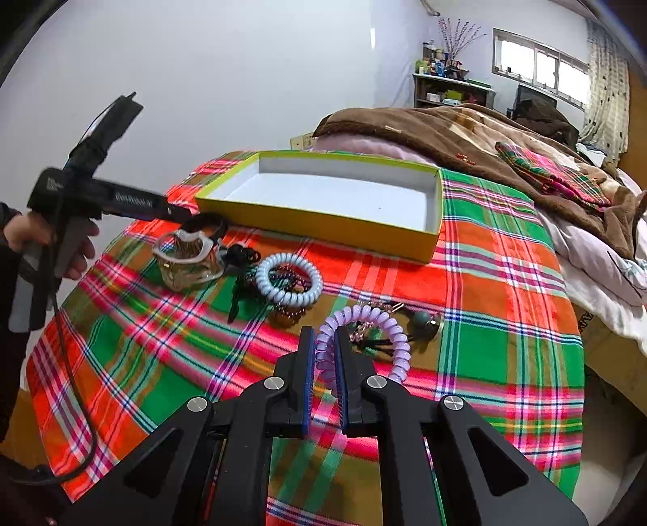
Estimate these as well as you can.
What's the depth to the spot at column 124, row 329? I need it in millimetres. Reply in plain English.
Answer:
Approximately 174 mm.
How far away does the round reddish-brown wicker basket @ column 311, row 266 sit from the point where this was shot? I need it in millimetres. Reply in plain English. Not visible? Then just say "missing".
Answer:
missing
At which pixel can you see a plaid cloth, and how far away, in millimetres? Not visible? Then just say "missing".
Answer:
column 505, row 263, 199 mm
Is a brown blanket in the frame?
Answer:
Yes
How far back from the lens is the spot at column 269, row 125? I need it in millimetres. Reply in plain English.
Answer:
Approximately 1047 mm.
